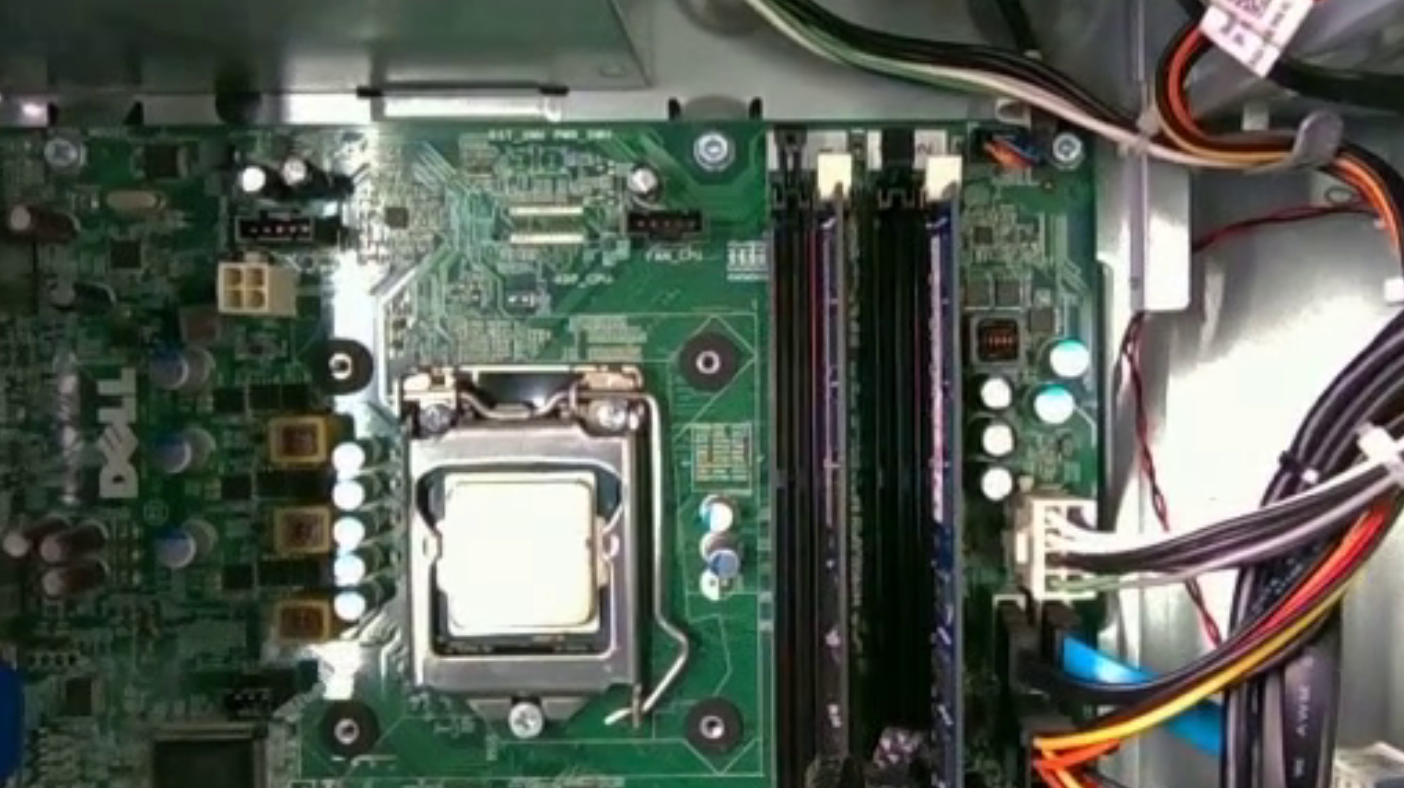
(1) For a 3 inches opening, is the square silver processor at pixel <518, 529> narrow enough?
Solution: yes
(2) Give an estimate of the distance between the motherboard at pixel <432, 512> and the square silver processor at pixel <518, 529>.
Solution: 0.7 inches
